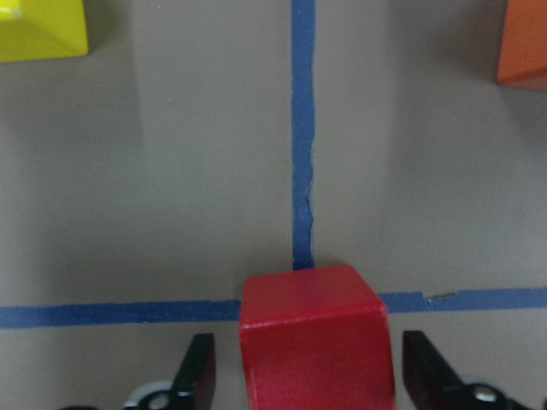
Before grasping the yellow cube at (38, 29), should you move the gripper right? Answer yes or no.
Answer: no
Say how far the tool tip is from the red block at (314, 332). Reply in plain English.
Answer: The gap between the jaw tips and the red block at (314, 332) is about 1.7 centimeters.
